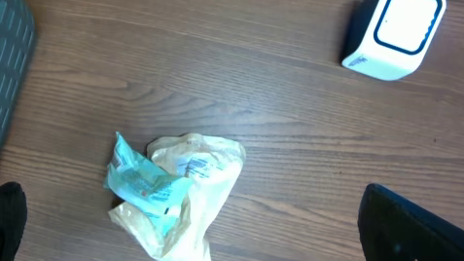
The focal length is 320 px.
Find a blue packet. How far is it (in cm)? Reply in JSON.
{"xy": [155, 190], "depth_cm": 37.1}
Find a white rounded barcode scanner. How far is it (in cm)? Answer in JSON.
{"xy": [397, 16], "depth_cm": 42.3}
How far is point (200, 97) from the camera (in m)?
0.465
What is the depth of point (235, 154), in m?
0.441
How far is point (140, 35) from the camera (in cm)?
47.3
